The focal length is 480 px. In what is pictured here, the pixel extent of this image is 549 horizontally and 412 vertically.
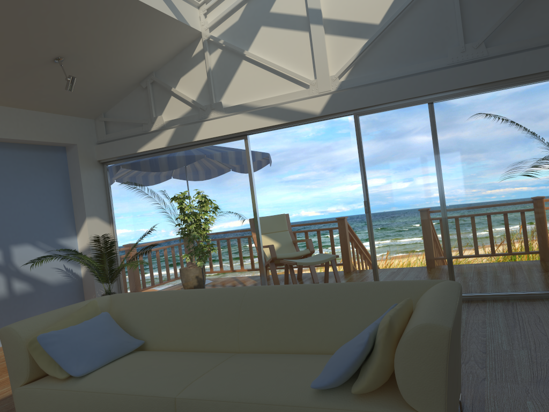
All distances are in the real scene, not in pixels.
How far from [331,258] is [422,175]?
1668 mm

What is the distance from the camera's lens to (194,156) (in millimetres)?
5805

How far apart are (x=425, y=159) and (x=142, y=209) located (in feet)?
11.7

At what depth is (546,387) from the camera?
2.53m

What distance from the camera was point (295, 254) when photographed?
6426 millimetres

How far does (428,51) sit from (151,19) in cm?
282

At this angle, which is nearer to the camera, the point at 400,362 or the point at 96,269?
the point at 400,362

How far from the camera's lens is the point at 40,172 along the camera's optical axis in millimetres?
5708

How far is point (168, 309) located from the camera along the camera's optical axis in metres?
3.01

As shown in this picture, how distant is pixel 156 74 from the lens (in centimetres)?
594

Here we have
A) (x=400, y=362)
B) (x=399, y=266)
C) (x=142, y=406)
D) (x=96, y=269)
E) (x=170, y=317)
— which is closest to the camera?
(x=400, y=362)

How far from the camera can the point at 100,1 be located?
436 cm

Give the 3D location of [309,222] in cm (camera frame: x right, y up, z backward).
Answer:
(86, -40, -1177)

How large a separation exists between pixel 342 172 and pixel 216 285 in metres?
6.55

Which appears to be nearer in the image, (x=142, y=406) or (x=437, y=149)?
(x=142, y=406)

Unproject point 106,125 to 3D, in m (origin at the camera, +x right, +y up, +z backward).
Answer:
(-2.23, 1.06, -6.31)

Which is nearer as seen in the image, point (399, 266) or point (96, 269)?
point (399, 266)

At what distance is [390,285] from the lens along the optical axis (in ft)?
8.28

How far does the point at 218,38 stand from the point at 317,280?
3.36 m

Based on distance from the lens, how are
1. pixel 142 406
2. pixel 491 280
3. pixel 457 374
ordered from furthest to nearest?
1. pixel 491 280
2. pixel 142 406
3. pixel 457 374

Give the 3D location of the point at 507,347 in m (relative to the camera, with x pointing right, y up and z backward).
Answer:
(1.56, -0.95, -3.18)

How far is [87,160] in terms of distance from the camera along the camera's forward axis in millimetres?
6142

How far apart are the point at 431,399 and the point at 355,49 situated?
394 cm
